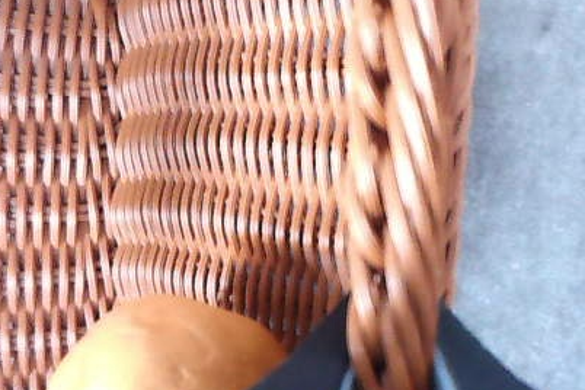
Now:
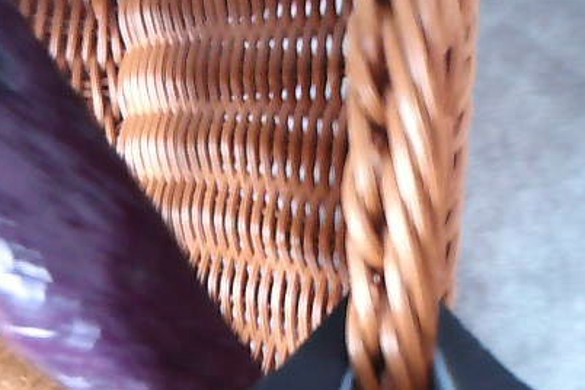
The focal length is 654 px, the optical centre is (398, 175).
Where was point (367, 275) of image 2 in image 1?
moved
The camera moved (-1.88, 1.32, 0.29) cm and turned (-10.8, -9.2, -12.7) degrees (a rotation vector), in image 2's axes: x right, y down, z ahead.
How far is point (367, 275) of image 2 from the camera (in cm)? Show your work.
Match in image 1: it moved, so can't triangulate
Estimated depth ≈ 9.4 cm
